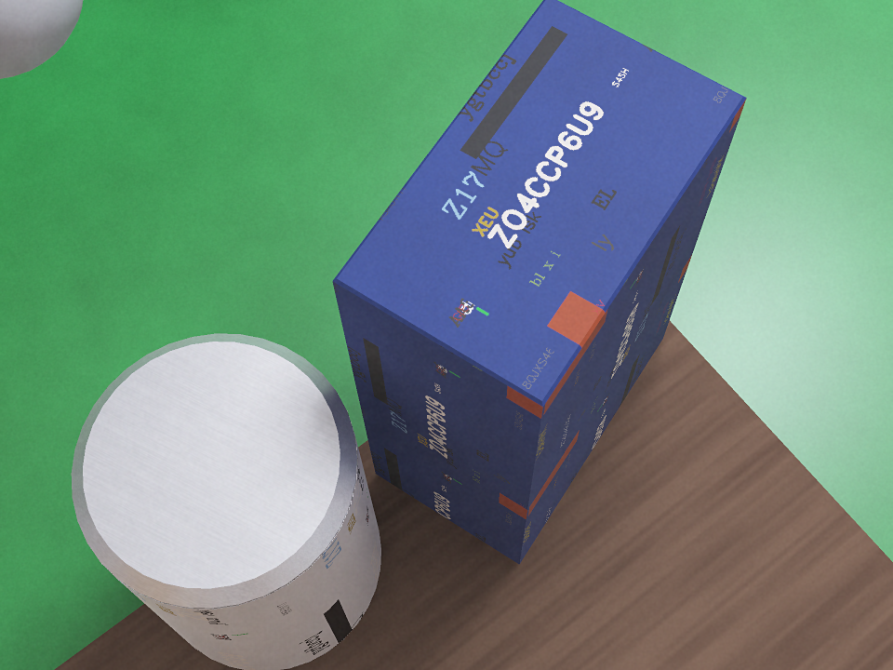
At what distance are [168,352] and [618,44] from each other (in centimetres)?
14.1

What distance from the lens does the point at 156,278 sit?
0.483m

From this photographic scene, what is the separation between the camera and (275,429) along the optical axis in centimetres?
34.3

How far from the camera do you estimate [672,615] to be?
43.2cm

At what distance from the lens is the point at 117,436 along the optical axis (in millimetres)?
343

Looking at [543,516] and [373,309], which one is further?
[543,516]

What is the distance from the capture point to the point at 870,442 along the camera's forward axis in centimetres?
45.5

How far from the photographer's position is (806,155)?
499 millimetres

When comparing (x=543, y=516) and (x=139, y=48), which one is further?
(x=139, y=48)

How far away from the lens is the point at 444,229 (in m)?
0.314

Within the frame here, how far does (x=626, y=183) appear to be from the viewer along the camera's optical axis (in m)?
0.318

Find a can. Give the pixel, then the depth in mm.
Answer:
[231, 500], 336 mm

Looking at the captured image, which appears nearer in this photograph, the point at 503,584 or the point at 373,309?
the point at 373,309

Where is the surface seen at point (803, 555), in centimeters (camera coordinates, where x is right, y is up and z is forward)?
(11.8, -7.3, 43.9)

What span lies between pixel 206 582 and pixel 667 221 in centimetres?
14.3

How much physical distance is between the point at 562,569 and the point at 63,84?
267mm

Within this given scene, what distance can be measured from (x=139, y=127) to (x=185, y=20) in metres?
0.051

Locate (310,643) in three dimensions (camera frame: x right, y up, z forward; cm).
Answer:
(-4.1, -9.3, 40.2)
